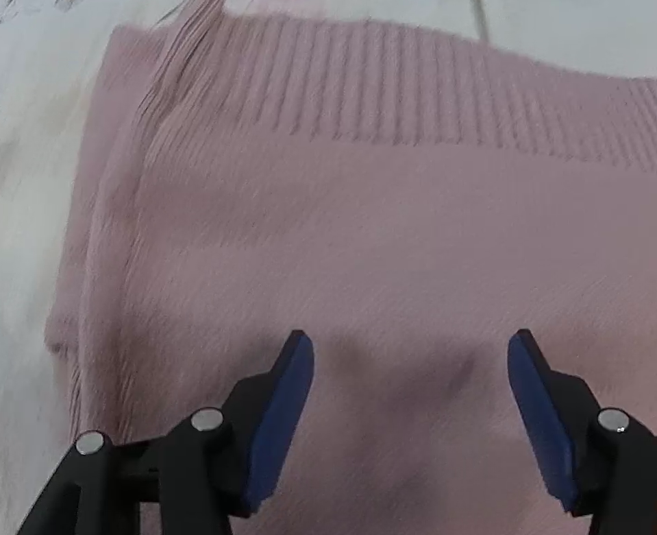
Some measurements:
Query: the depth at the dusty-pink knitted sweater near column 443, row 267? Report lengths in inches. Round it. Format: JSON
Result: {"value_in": 6}
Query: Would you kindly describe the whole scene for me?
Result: A pink knitted garment with a ribbed edge lies on a pale, whitish surface. Two black gripper fingers with blue pads reach in from the bottom of the view, one on the left and one on the right.
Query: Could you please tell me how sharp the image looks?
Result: Slightly soft and blurry.
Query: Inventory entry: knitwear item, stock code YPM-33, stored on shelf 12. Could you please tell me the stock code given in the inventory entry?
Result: The stock code is YPM-33.
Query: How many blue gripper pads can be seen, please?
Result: There are two blue gripper pads.
